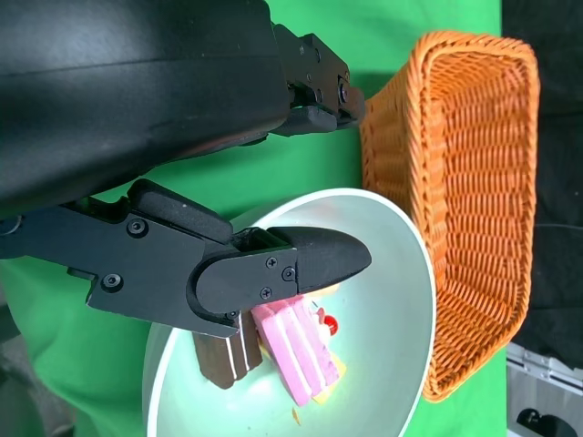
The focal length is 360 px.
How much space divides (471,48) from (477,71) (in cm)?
6.7

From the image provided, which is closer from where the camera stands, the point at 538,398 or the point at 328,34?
the point at 328,34

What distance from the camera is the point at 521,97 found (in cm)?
33.5

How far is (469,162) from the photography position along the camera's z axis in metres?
0.38

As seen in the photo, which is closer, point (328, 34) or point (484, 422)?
point (328, 34)

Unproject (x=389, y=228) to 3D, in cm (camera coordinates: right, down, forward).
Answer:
(6.4, 0.6, 24.9)

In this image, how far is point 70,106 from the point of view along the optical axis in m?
0.06

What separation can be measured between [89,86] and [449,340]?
377mm

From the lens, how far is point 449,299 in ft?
1.34

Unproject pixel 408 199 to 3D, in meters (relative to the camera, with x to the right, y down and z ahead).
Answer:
(0.078, -0.014, 0.252)

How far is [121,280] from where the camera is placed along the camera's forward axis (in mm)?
94

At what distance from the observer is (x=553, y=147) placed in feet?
2.43

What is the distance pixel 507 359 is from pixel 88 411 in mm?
1065

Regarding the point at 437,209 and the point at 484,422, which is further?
the point at 484,422

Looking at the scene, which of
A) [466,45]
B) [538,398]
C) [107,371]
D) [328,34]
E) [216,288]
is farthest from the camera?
[538,398]

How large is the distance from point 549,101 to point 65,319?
88.5 cm

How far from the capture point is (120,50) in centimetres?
6.4

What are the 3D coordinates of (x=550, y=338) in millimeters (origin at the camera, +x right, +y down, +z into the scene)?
(621, 291, 864)

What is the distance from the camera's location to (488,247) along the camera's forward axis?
0.39 meters

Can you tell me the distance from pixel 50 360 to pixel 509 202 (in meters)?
0.41

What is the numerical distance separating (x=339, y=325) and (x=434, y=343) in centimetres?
11.0

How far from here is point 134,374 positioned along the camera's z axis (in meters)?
0.22

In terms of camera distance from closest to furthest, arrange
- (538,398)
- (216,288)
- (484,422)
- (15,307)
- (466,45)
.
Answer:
(216,288) → (15,307) → (466,45) → (484,422) → (538,398)
